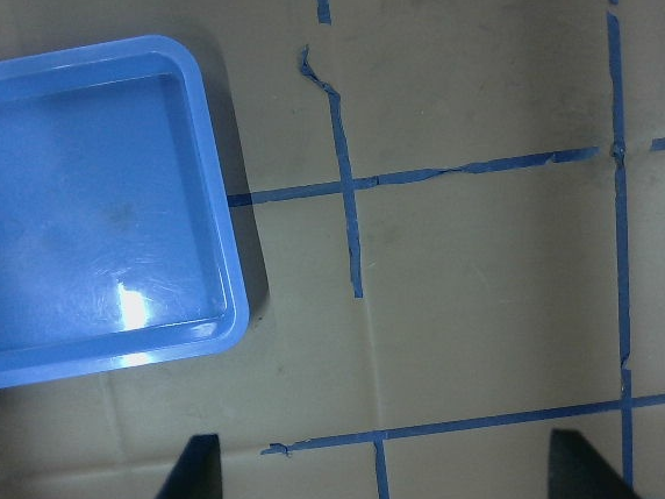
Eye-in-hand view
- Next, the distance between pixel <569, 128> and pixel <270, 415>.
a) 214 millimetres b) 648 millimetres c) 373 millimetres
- c) 373 millimetres
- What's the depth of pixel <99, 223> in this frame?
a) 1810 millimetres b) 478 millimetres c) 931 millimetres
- b) 478 millimetres
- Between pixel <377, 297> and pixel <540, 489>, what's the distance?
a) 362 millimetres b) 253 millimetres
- b) 253 millimetres
